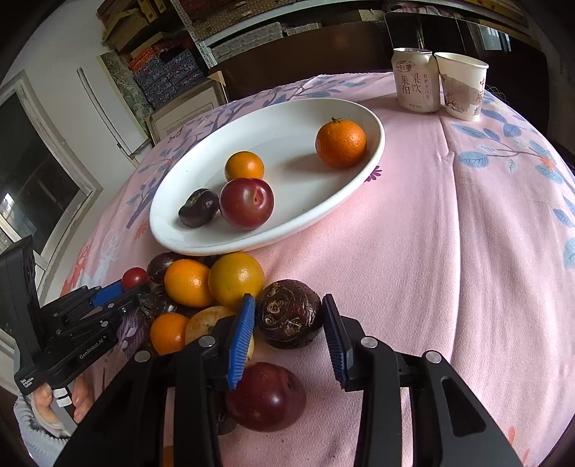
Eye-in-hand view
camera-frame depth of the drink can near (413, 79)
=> around 18.4 cm
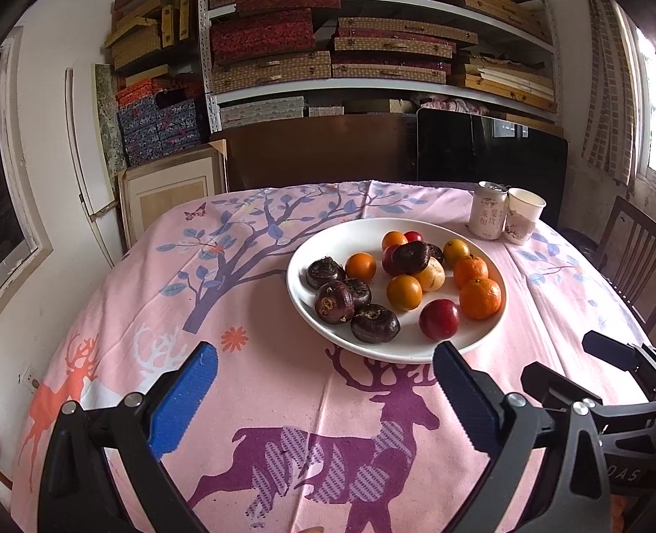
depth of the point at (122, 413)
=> around 5.3 cm
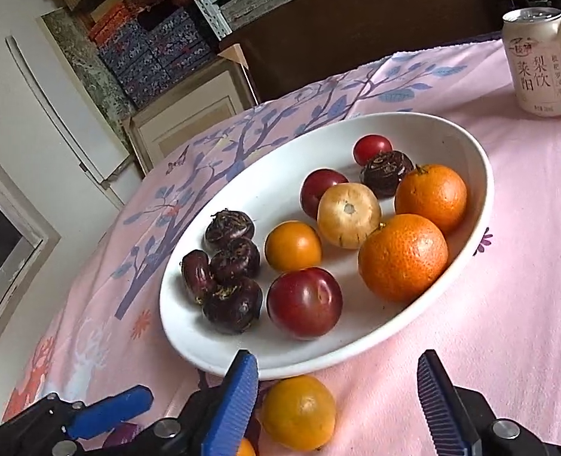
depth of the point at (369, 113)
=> around 40.0 cm
